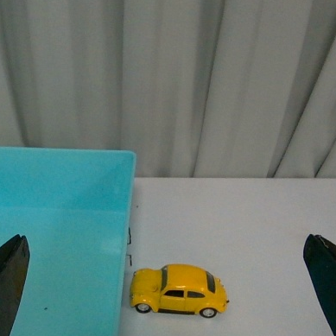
Would the gripper still be short of the yellow beetle toy near (180, 288) after advancing 0.3 m in the direction it points? Reply YES or NO. -> NO
on the wrist cam picture how far up or down is the yellow beetle toy near (180, 288) from where the fingers aim
A rough figure will do. -> down: 0.22 m
Is the yellow beetle toy near (180, 288) left or right of the gripper, and by how much? A rough figure will do. -> right: 0.04 m
